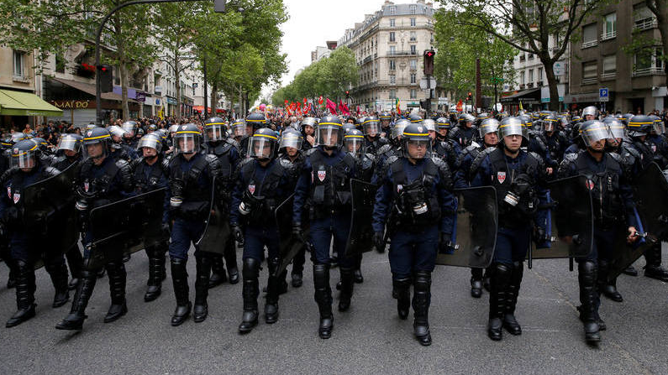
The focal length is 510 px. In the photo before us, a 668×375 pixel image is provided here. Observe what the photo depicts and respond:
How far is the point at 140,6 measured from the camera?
2227cm

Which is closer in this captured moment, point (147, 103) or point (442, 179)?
point (442, 179)

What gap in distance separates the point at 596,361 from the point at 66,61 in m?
25.7

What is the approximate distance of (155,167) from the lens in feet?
21.4

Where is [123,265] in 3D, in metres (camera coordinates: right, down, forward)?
(-2.22, 0.82, 5.38)

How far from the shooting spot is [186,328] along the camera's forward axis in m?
4.98

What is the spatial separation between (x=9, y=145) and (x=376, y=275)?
609 cm

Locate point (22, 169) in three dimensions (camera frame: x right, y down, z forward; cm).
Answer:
(-339, -19, 556)

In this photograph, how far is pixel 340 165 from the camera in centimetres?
514

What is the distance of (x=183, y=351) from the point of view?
4.43 m

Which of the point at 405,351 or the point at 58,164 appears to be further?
the point at 58,164

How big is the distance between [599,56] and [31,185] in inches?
1419

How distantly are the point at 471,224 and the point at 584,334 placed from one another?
1.42m

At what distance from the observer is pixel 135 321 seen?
17.0 ft

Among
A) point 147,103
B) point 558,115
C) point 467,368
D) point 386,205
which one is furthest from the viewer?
point 147,103

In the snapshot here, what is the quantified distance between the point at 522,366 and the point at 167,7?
25.8 m

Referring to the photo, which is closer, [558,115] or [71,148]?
[71,148]

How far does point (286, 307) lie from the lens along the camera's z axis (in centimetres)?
560

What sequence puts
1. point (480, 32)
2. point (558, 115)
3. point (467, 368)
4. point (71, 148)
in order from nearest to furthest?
point (467, 368) → point (71, 148) → point (558, 115) → point (480, 32)

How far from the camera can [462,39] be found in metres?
24.4

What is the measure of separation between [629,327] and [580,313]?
0.43m

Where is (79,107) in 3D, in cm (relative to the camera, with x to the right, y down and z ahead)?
(-1429, -448, 2867)

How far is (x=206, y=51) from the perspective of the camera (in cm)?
2618
